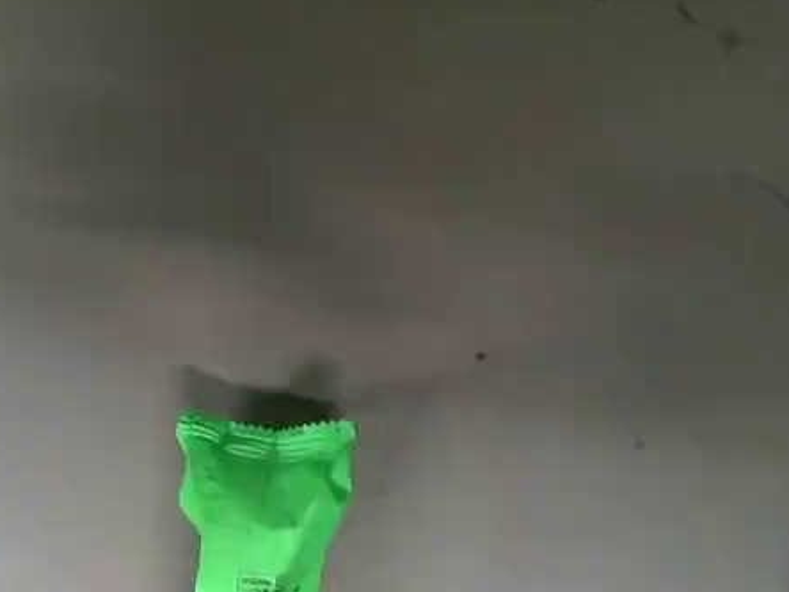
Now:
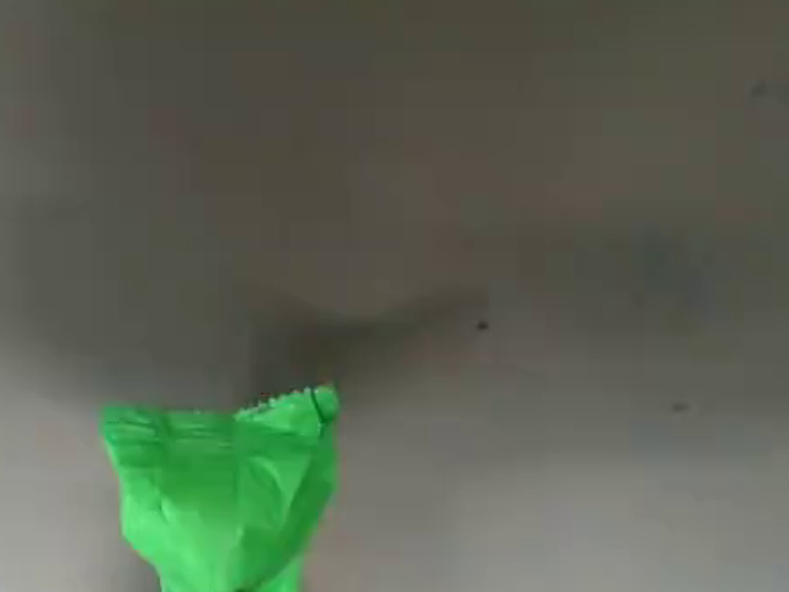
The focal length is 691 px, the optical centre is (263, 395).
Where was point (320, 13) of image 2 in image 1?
[370, 40]
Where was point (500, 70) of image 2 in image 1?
[530, 111]
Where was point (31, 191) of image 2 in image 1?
[85, 177]
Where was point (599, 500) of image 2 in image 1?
[576, 513]
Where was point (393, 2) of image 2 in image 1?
[439, 37]
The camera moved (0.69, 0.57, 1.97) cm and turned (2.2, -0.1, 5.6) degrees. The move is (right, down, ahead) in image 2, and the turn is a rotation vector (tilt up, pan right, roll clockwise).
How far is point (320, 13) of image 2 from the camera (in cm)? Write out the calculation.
Same point in image 1: (370, 40)
Lens distortion: small
With the camera's turn undone = (370, 40) rotated by (-2.2, 0.1, -5.6) degrees = (336, 64)
Shift in y = 64 - 13 = 51 px
Pixels from centre = 64 - 395 = -331 px
Depth = (focal length * move down - pixels from centre * move ahead) / shift = (691 * 0.57 - (-331) * 1.97) / 51 = (393.87 - (-652.07)) / 51 = 1045.94 / 51 = 20.5 cm
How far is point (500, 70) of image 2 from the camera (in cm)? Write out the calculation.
Same point in image 1: (530, 111)
Lens distortion: small
With the camera's turn undone = (530, 111) rotated by (-2.2, 0.1, -5.6) degrees = (500, 117)
Shift in y = 117 - 70 = 47 px
Pixels from centre = 117 - 395 = -278 px
Depth = (focal length * move down - pixels from centre * move ahead) / shift = (691 * 0.57 - (-278) * 1.97) / 47 = (393.87 - (-547.66)) / 47 = 941.53 / 47 = 20.0 cm
